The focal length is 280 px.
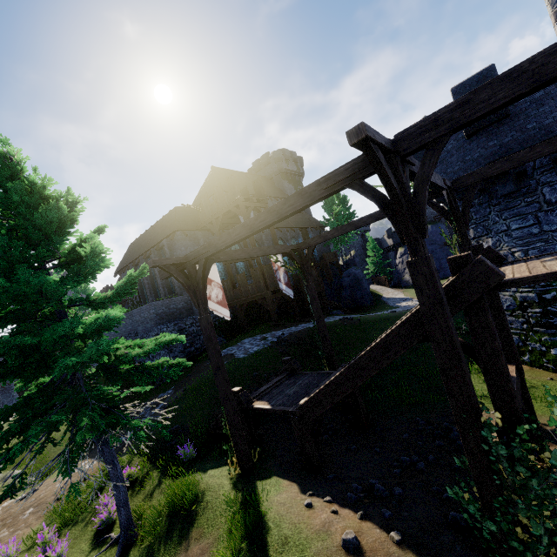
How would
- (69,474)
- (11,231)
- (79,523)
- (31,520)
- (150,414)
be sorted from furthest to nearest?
(150,414), (31,520), (79,523), (11,231), (69,474)

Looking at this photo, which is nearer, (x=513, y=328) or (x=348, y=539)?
(x=348, y=539)

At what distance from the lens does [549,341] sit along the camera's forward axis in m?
10.7

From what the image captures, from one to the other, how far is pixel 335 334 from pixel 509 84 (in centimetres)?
1825

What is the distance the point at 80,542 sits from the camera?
8.12m

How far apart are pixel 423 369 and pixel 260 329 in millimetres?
12318

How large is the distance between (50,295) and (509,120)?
1514 centimetres

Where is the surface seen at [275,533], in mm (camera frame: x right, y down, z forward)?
(-61, 5074, 5551)

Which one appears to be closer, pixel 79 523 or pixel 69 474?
pixel 69 474

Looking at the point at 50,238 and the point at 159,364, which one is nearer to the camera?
the point at 50,238

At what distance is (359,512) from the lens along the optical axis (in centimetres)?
578

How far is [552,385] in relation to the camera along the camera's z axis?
10141 millimetres

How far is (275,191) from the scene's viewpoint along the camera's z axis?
4456cm

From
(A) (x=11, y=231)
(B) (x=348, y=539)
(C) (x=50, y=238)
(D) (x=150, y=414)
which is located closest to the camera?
(B) (x=348, y=539)

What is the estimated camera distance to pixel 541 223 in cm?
1016

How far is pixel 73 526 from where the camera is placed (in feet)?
29.3

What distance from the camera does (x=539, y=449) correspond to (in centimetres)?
407

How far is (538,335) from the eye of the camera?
1105cm

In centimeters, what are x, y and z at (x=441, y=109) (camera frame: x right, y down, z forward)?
(223, -232, 381)

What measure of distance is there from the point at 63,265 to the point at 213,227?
18.2 m

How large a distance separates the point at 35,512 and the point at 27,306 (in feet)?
35.3

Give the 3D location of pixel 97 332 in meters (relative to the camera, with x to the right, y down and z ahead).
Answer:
(-4.24, 1.25, 6.50)

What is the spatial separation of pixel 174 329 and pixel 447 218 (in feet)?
63.5
